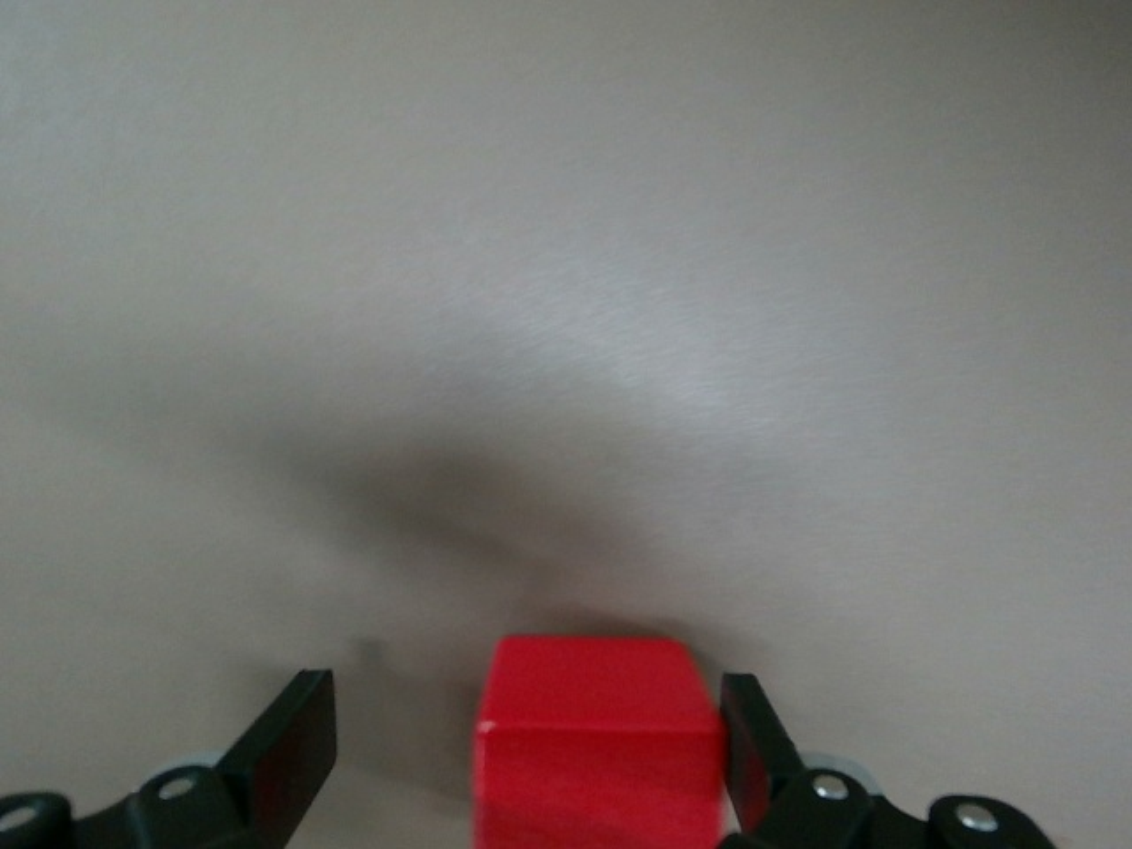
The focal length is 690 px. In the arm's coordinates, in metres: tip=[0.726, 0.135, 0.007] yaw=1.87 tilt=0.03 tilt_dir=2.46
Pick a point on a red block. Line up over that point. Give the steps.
Red block: pixel (598, 733)
Where the gripper would land: (528, 691)
Error right in the image ≈ 0.015 m
Error up in the image ≈ 0.007 m (measured in the arm's xy plane; from this camera angle, the point appears below the landing spot)
Image right, in the arm's axes = (cos(yaw), sin(yaw)) = (cos(1.87), sin(1.87)) = (-0.295, 0.956)
Image up, in the arm's axes = (-sin(yaw), cos(yaw)) = (-0.956, -0.295)
Move = error right × image right + error up × image up = 0.015 × (-0.295, 0.956) + 0.007 × (-0.956, -0.295) = (-0.011, 0.012) m
Goal = tip + move = (0.726, 0.135) + (-0.011, 0.012) = (0.715, 0.147) m
Length of the move = √((-0.011)² + 0.012²) = 0.016 m
Lined up before the move (within 0.02 m)? 0.016 < 0.02, so yes
